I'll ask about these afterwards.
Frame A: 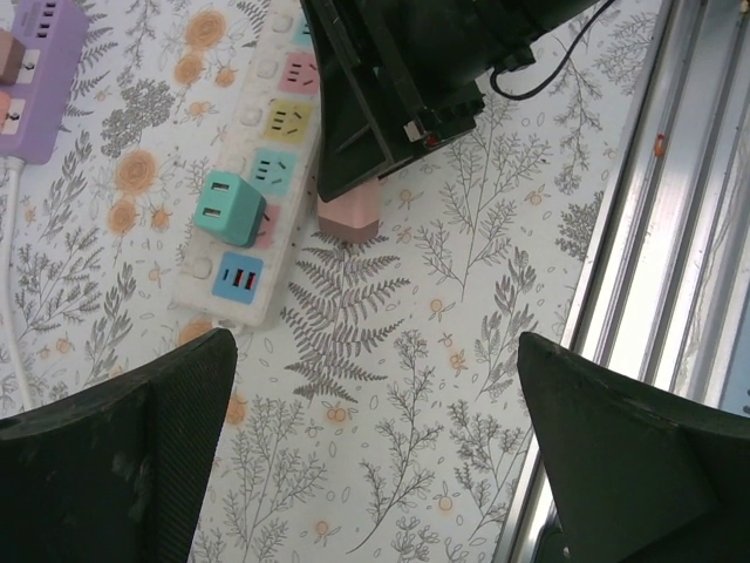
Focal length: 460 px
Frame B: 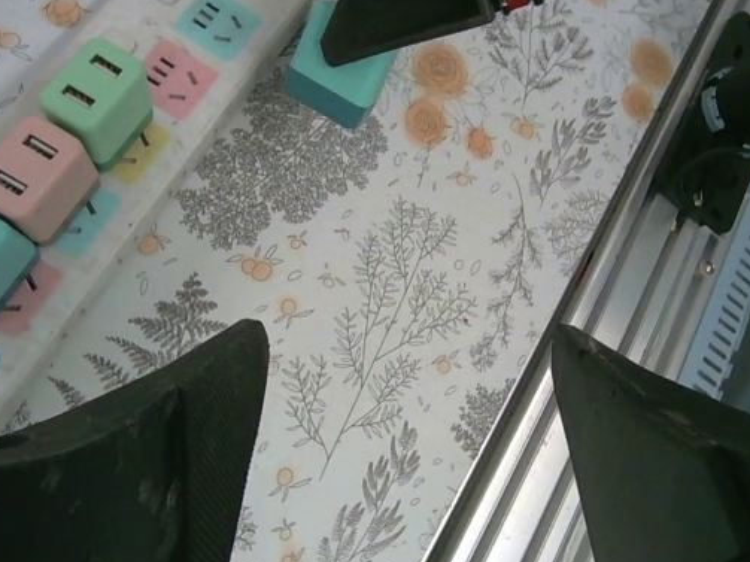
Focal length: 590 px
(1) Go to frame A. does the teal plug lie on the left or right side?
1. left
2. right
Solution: 1. left
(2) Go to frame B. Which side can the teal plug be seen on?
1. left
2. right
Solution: 1. left
